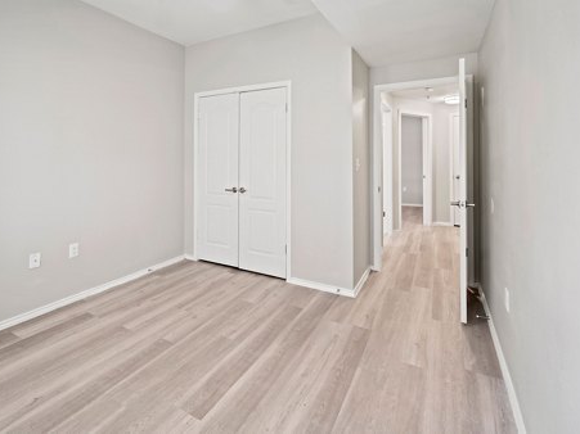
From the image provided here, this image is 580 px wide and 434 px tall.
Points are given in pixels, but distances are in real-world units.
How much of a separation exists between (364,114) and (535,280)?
2.57 m

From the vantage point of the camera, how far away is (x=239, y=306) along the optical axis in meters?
2.83

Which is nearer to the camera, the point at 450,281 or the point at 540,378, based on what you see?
the point at 540,378

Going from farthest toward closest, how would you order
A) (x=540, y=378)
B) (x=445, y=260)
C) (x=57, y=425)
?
1. (x=445, y=260)
2. (x=57, y=425)
3. (x=540, y=378)

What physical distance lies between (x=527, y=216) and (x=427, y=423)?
1092mm

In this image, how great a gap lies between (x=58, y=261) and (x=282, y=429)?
98.5 inches

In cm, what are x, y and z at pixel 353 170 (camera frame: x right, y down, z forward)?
(61, -46, 306)

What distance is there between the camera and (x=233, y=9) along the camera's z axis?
3.05m

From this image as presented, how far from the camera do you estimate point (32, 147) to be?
8.37 feet

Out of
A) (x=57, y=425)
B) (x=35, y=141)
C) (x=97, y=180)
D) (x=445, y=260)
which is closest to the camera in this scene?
(x=57, y=425)

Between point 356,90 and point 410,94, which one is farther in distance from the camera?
point 410,94

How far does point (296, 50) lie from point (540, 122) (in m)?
2.57

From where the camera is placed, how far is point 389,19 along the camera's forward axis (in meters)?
2.45

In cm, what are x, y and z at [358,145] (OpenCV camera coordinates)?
(70, -73, 323)

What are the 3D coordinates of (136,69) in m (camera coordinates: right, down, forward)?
(-1.67, -1.60, 3.37)

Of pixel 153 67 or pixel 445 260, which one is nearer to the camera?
pixel 153 67

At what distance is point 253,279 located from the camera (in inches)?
138

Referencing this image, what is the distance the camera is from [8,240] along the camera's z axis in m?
2.43

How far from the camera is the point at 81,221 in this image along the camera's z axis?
296cm

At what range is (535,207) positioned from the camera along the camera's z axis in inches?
51.5

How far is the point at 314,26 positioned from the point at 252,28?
766 millimetres

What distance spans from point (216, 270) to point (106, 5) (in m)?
2.92

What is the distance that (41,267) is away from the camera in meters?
2.66
